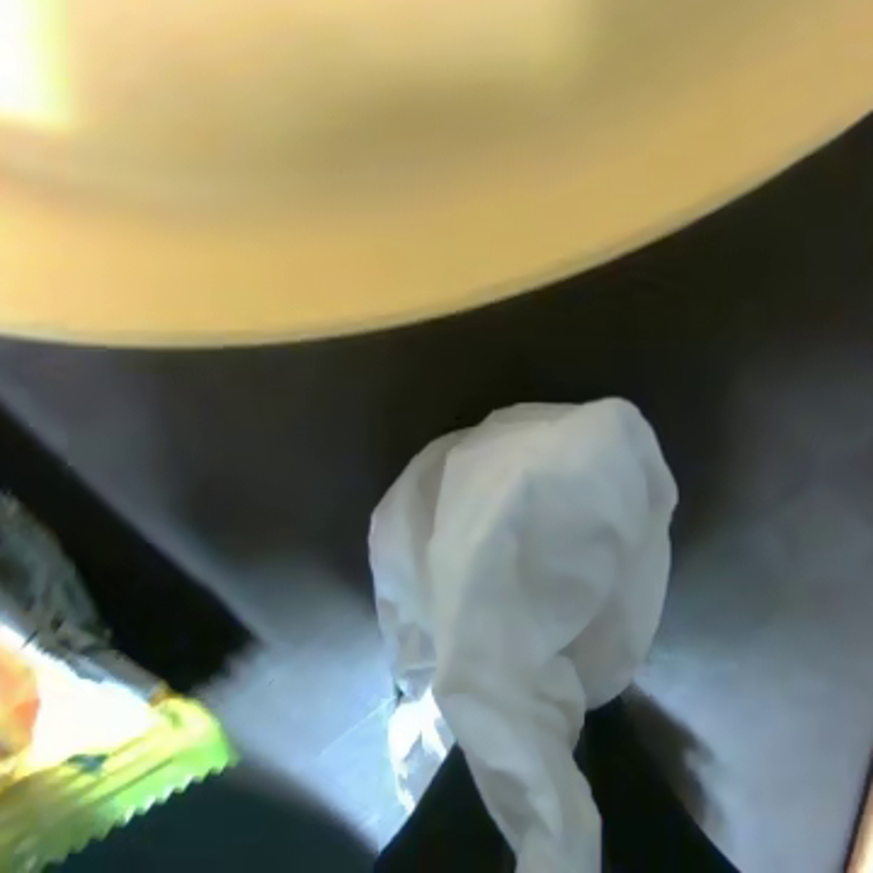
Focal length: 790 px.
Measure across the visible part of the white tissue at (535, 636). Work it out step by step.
True size ≈ 3.1 cm
Edge pixels: (384, 636), (651, 636)
Apparent size = 651 - 384 = 267 px
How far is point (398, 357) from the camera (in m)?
0.09
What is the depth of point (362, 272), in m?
0.07
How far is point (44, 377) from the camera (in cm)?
8.8
